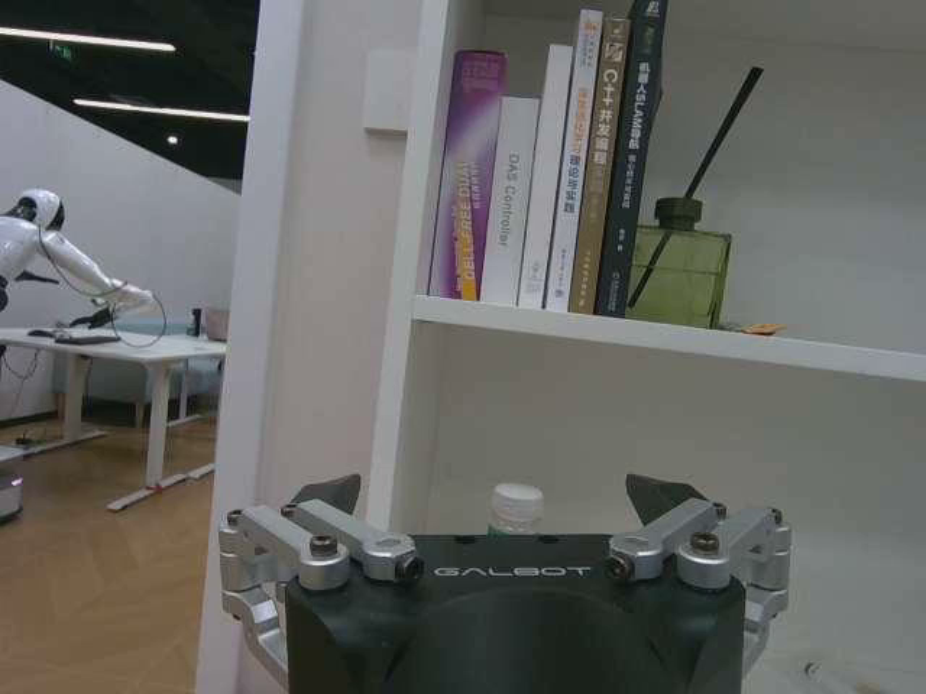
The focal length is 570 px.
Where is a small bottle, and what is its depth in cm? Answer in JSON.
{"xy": [515, 502], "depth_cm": 43.6}
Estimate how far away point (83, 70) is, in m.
5.915
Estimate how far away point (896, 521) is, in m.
0.624
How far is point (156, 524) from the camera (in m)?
2.531
